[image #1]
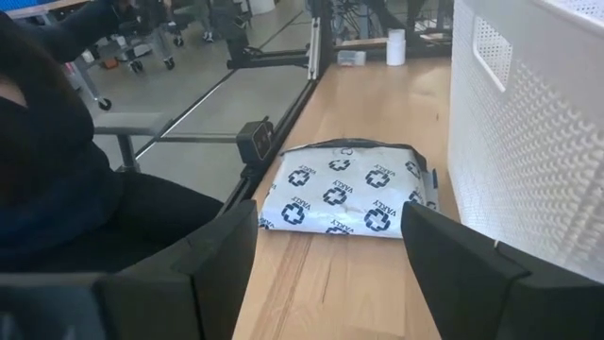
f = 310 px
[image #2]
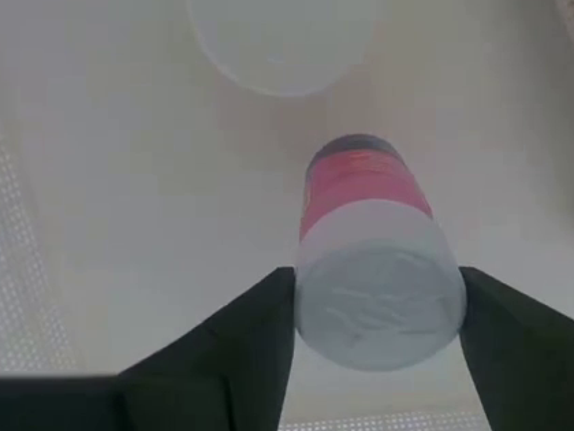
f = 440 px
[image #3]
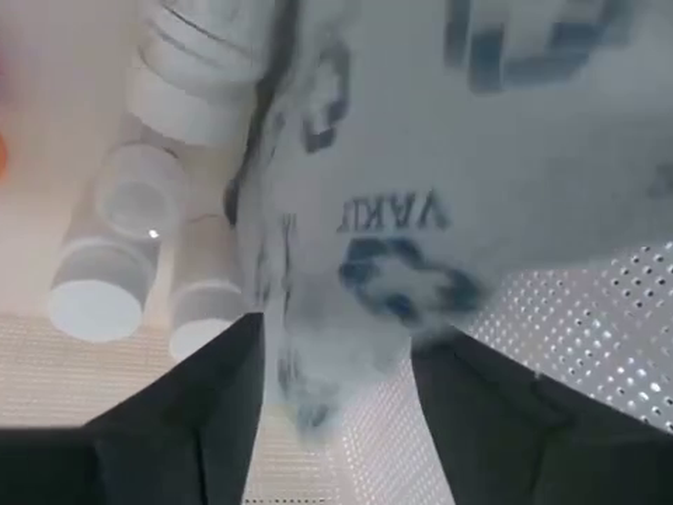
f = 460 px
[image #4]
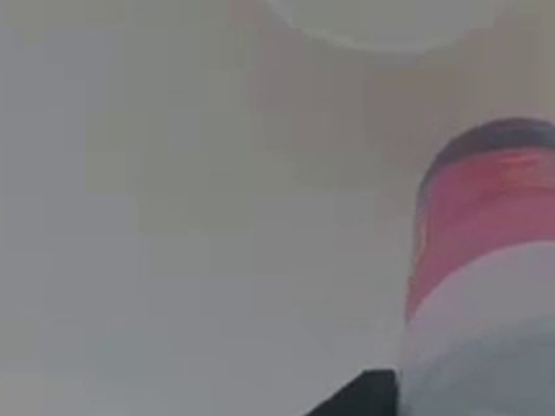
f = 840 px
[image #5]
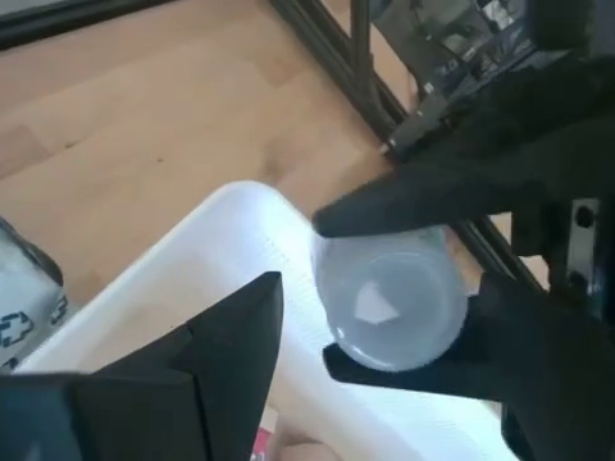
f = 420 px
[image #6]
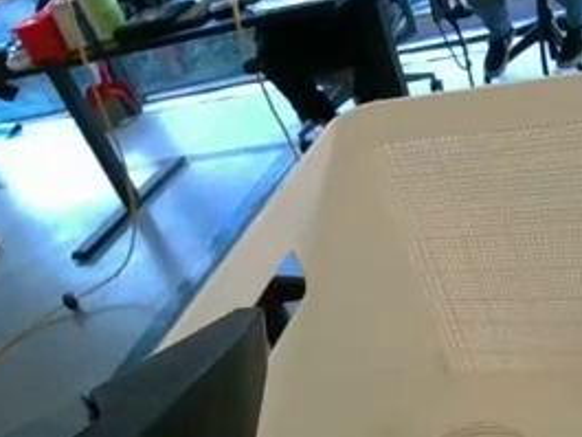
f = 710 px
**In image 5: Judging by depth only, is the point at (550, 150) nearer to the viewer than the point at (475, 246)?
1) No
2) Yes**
2) Yes

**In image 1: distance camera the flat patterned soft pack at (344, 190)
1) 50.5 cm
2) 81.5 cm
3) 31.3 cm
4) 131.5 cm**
3) 31.3 cm

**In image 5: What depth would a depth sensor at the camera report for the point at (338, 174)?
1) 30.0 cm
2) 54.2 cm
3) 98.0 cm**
2) 54.2 cm

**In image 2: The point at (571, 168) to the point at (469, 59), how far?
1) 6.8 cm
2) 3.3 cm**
1) 6.8 cm

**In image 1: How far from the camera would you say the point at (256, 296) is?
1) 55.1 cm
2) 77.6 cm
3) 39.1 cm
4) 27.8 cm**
4) 27.8 cm

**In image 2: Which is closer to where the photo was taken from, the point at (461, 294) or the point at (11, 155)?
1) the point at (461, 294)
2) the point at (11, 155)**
1) the point at (461, 294)

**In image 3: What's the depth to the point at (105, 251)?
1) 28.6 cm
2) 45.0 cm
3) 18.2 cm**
3) 18.2 cm

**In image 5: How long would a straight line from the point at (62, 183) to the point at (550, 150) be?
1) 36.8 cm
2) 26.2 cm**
1) 36.8 cm

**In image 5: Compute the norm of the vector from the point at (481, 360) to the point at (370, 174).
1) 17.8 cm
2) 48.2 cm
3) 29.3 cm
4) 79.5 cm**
2) 48.2 cm

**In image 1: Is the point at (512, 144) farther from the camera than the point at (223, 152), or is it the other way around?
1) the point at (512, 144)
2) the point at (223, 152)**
2) the point at (223, 152)

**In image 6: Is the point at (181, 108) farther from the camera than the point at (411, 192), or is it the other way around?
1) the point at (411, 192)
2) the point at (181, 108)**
2) the point at (181, 108)

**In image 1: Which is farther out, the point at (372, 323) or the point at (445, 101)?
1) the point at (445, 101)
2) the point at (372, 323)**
1) the point at (445, 101)

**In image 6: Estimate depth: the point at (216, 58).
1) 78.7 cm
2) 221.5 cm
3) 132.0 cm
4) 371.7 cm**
4) 371.7 cm

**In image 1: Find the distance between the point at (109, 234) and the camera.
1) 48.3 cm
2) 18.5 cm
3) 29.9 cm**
1) 48.3 cm

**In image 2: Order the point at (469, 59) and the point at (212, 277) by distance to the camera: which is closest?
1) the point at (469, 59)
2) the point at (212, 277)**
1) the point at (469, 59)

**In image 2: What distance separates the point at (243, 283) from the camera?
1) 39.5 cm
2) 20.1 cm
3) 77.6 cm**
2) 20.1 cm

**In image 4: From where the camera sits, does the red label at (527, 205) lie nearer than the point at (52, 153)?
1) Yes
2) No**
1) Yes

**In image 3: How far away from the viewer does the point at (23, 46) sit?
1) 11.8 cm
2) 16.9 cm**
2) 16.9 cm

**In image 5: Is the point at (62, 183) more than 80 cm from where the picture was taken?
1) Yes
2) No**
2) No

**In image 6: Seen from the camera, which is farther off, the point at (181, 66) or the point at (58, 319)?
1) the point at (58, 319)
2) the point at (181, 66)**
2) the point at (181, 66)

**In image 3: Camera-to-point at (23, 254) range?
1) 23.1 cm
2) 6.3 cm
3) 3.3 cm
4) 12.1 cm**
1) 23.1 cm

